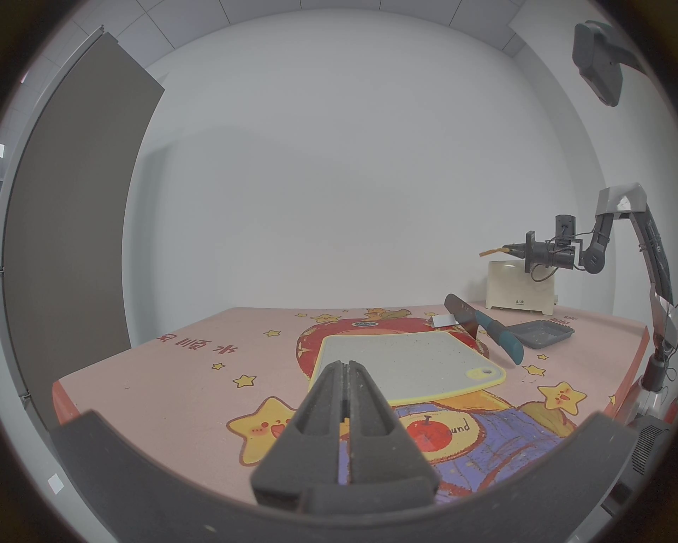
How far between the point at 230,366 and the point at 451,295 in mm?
465

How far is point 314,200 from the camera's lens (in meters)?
0.614

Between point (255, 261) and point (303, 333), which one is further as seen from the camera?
point (255, 261)

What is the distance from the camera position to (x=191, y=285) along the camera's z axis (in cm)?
61.3

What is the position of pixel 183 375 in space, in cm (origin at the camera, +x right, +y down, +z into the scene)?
(-21.1, 14.2, 18.1)

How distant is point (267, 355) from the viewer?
276 mm

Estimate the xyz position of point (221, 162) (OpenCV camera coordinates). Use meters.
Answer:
(-0.482, -0.447, 0.609)

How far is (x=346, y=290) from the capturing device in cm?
61.8

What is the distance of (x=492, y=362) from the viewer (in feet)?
0.652

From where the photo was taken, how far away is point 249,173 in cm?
61.1

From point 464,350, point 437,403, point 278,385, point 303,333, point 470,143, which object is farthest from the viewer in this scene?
point 470,143

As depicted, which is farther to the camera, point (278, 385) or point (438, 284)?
point (438, 284)

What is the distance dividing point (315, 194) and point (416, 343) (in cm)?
55.1

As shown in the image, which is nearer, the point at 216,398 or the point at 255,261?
the point at 216,398

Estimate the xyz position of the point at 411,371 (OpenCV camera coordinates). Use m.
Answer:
(0.098, 0.136, 0.220)

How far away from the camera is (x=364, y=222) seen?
616 millimetres

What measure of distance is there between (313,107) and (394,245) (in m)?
0.663

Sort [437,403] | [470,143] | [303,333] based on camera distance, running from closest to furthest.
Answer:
[437,403]
[303,333]
[470,143]

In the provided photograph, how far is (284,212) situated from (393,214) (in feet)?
1.262

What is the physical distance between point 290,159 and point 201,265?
0.529m

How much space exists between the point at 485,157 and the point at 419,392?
38.30 inches

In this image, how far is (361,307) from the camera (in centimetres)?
61.8

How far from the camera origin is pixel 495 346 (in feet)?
0.817
